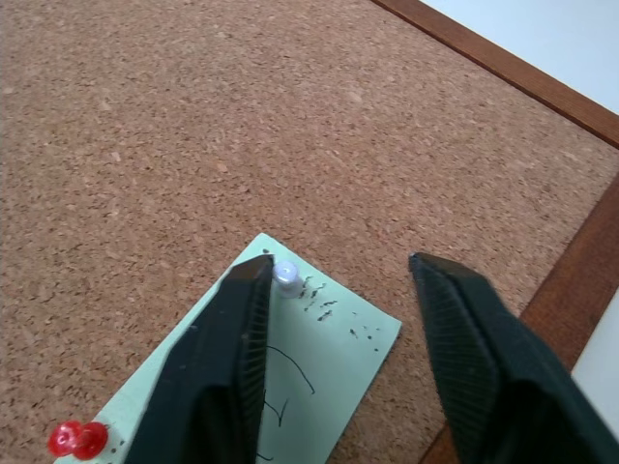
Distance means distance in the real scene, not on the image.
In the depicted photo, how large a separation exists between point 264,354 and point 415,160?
3.54 inches

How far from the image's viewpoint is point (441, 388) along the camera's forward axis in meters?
0.092

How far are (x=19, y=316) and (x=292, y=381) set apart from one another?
7.4 cm

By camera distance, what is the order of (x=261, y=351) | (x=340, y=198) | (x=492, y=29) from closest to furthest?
(x=261, y=351) < (x=340, y=198) < (x=492, y=29)

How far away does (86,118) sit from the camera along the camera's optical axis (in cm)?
13.5

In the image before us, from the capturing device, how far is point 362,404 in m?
0.097

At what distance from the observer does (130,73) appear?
0.149 meters

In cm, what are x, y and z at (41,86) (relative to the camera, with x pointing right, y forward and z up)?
(-9.9, 14.1, 5.5)

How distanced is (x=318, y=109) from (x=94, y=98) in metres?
0.084

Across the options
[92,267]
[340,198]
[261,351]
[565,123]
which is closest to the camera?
[261,351]

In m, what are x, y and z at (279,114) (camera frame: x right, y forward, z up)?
(-0.010, 0.145, 0.045)

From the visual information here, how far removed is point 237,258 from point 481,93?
12.8 centimetres

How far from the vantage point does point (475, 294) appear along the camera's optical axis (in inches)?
3.17

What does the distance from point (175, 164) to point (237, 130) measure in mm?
26

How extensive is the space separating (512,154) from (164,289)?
135mm

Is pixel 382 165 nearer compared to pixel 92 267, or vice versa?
pixel 92 267

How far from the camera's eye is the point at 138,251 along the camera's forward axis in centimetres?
11.2

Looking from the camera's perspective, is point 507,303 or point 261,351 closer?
point 261,351

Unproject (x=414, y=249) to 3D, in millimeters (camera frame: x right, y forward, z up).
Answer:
(35, 121, -5)

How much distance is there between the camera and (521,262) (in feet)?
0.401

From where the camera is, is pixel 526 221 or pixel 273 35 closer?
pixel 526 221

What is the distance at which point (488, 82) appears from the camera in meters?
0.168

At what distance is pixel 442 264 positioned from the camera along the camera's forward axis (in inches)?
4.02
